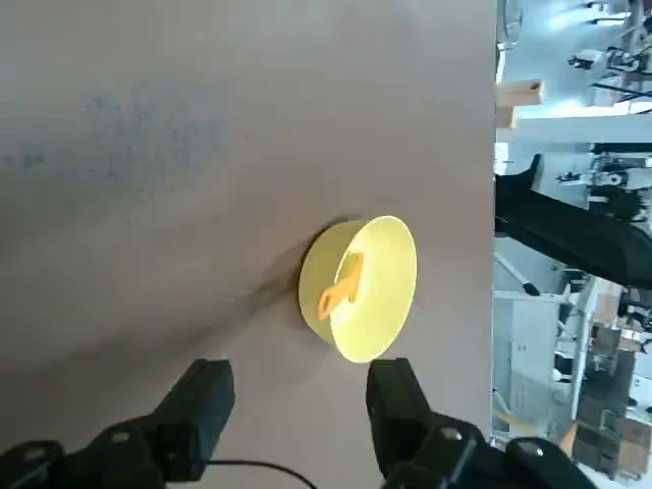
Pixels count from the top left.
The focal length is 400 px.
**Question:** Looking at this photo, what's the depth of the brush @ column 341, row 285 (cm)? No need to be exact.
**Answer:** 28 cm

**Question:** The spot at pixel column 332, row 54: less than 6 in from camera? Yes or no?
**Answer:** no

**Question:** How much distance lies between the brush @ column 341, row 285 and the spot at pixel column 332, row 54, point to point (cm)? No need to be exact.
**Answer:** 17 cm

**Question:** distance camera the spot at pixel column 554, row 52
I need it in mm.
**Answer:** 3197 mm

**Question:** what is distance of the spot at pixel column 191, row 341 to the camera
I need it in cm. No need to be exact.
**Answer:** 24 cm

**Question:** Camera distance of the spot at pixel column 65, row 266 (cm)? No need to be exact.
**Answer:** 19 cm

